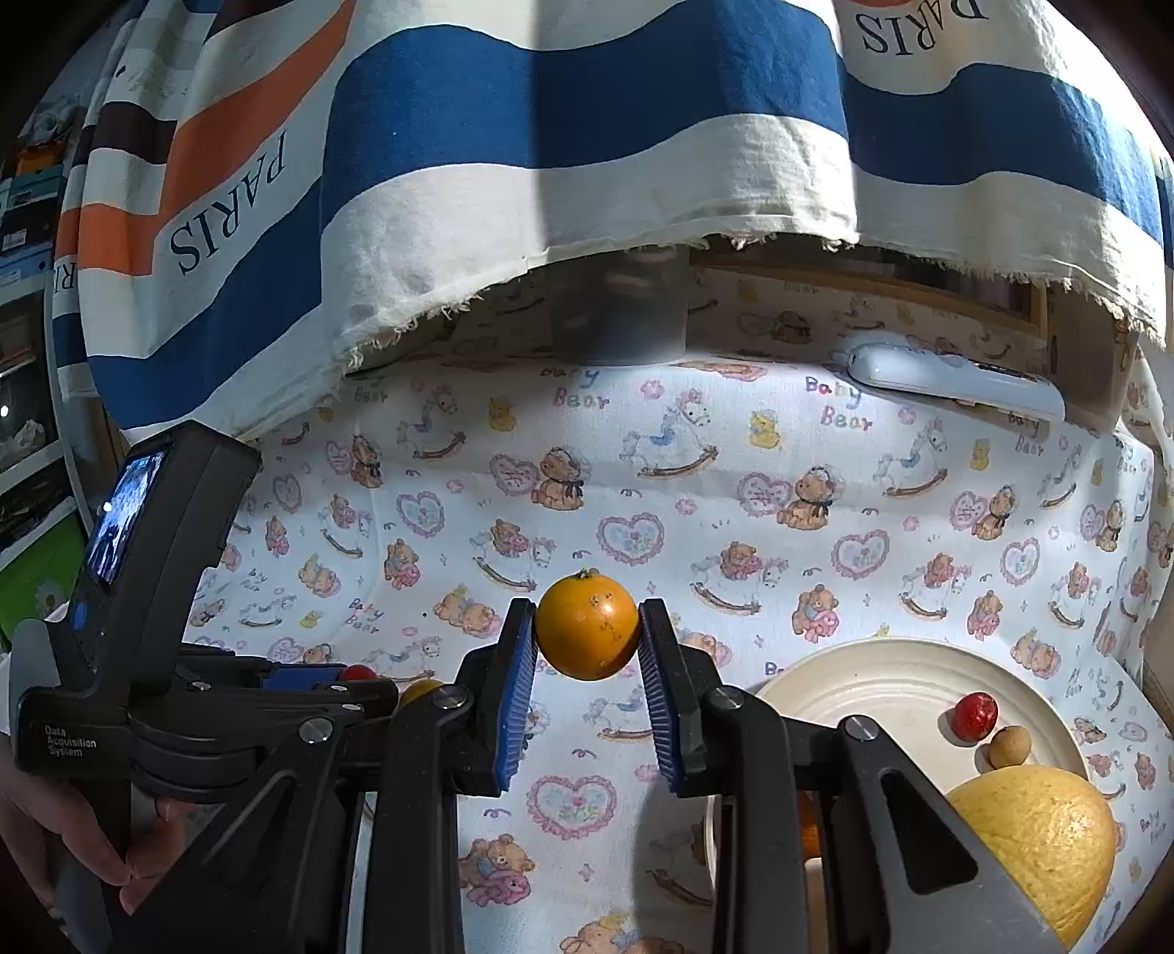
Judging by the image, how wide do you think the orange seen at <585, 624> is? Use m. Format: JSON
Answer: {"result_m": 0.03}
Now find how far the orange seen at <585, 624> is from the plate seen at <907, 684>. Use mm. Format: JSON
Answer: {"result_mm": 189}
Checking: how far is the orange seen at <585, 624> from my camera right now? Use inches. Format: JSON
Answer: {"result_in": 4}
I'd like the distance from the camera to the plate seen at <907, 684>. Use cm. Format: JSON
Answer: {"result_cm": 17}
